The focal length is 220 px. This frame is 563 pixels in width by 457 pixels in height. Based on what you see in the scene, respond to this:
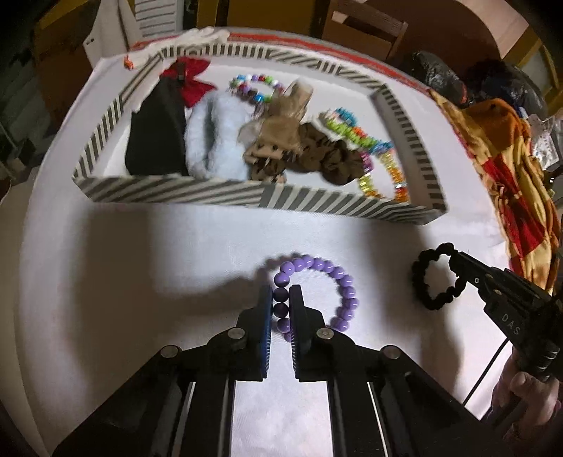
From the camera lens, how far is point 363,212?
16.8cm

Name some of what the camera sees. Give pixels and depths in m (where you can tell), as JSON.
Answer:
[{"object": "pale blue fluffy scrunchie", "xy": [215, 137], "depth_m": 0.122}, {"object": "purple bead bracelet", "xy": [338, 281]}, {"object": "striped box", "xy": [176, 192], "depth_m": 0.130}, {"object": "red bow", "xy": [192, 81], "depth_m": 0.179}, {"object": "white table", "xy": [158, 264], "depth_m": 0.130}]

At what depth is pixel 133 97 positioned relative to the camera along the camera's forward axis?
0.500ft

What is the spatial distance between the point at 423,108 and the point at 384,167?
31.8cm

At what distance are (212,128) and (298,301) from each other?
0.417 feet

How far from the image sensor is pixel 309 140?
0.18 meters

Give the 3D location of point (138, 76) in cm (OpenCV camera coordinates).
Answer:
(-15.6, -17.4, 14.7)

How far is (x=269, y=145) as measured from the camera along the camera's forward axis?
0.13 meters

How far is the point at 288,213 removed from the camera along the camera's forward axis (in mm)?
165

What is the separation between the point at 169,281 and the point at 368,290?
148mm

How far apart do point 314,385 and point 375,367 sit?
86mm

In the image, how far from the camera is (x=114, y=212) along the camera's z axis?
0.432 ft

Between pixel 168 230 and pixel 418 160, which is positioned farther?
pixel 418 160

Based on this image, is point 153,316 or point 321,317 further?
point 153,316

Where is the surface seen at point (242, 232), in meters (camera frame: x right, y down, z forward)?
(-0.028, -0.003, 0.152)

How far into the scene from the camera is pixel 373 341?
0.15 meters

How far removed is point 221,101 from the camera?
4.99 inches

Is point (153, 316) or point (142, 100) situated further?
point (142, 100)
